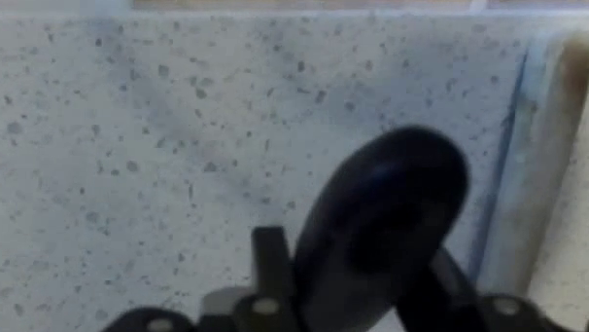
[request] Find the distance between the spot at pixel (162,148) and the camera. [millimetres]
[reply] Approx. 233 mm
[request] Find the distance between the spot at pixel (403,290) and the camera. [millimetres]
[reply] Approx. 149 mm
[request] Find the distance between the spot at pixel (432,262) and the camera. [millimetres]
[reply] Approx. 149 mm
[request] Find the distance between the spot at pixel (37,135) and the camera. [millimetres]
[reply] Approx. 216 mm
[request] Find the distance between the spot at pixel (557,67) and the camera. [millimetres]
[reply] Approx. 270 mm
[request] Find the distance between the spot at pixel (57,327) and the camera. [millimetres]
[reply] Approx. 243 mm
